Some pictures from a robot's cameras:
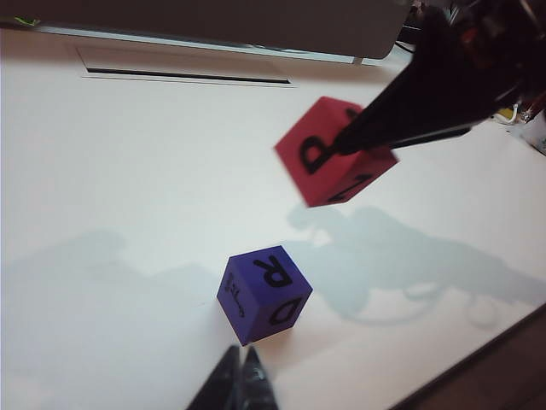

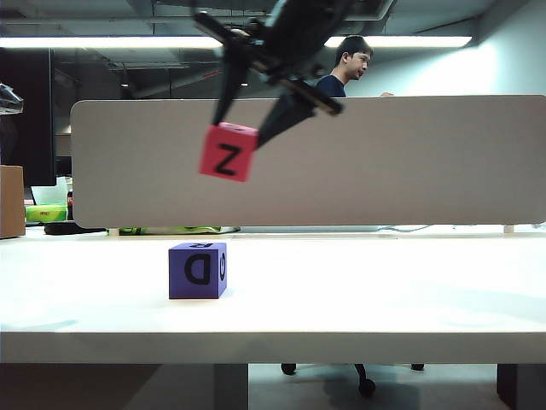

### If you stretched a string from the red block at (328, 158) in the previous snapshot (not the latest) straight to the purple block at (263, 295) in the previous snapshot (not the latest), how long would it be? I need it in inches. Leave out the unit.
4.4

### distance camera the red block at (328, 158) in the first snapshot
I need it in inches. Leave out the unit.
9.8

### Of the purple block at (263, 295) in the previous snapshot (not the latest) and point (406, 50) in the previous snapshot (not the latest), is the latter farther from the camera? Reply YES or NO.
YES

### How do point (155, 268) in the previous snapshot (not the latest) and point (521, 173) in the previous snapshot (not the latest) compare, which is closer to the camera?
point (155, 268) in the previous snapshot (not the latest)

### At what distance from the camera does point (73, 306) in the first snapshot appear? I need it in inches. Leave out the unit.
11.6

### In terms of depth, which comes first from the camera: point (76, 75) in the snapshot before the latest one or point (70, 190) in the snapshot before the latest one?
point (70, 190) in the snapshot before the latest one

